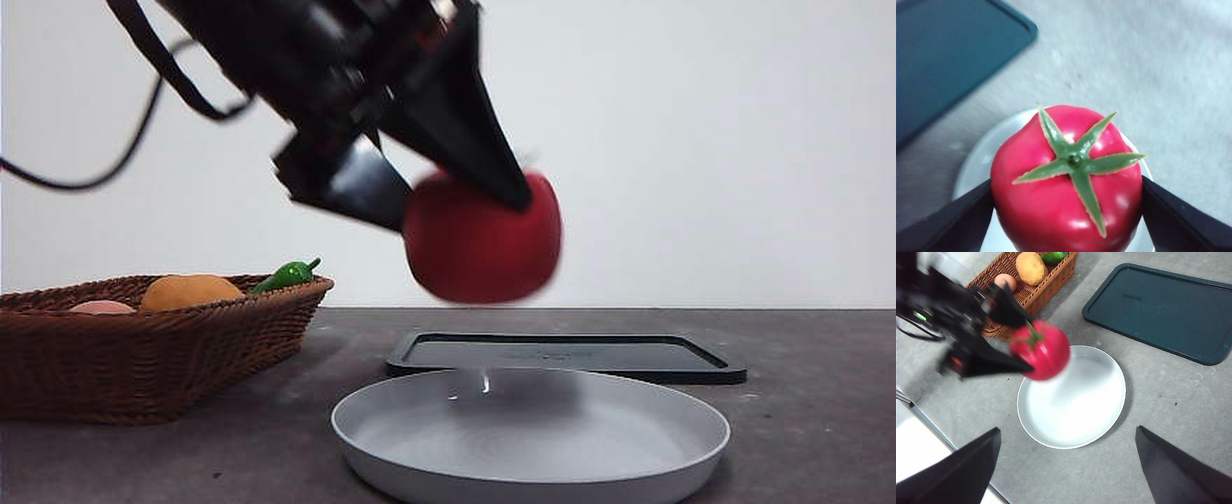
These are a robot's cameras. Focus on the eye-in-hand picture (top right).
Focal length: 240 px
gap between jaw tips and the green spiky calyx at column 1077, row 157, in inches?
0.7 in
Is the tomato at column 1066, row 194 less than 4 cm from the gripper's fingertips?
yes
